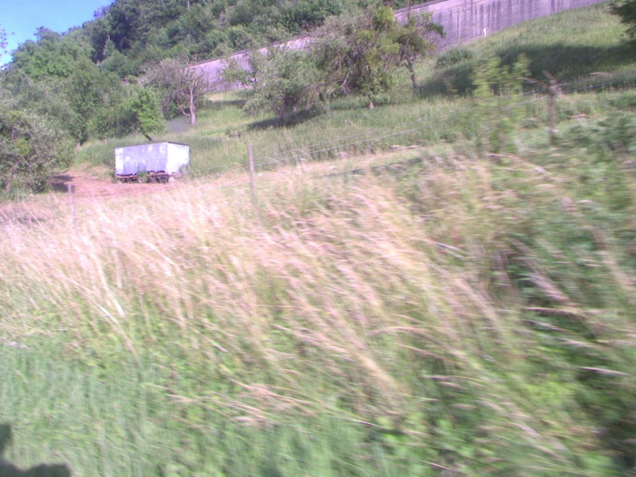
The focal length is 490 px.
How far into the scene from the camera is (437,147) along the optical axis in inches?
886

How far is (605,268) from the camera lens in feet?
10.4

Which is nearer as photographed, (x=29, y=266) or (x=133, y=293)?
(x=133, y=293)

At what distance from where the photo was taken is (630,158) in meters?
5.04

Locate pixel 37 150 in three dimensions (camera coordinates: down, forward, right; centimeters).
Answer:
(-290, 1625, -963)

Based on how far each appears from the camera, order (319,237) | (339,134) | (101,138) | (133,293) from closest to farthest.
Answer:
(133,293) < (319,237) < (339,134) < (101,138)

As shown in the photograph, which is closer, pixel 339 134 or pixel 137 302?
pixel 137 302

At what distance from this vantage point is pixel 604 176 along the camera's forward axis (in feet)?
14.7

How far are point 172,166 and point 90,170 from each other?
38.1ft

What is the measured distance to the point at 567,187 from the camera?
4.58m

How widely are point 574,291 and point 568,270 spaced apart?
0.71ft

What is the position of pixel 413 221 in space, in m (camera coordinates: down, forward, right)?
(-0.17, 4.95, 0.96)

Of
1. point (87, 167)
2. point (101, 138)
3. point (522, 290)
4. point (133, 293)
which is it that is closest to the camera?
point (522, 290)

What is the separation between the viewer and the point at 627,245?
11.3 feet

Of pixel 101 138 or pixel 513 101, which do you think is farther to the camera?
pixel 101 138

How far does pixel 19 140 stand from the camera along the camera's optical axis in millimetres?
15833

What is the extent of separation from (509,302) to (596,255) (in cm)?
65

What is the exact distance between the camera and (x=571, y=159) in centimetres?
536

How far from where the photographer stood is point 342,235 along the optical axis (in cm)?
498

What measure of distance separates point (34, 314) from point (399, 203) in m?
4.33

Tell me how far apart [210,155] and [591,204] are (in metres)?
32.7

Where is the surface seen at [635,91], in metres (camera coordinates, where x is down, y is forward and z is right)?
(-1.47, 5.15, 3.28)

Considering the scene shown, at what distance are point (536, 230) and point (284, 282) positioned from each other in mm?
2236
